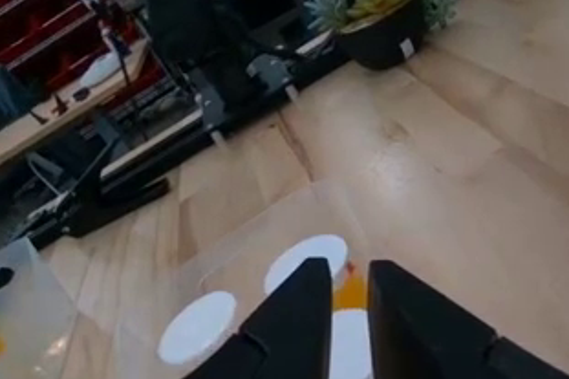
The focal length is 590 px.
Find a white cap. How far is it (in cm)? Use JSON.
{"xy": [196, 332], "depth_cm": 28.8}
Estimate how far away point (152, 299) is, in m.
0.492
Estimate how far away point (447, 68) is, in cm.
56.7
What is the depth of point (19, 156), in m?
2.161
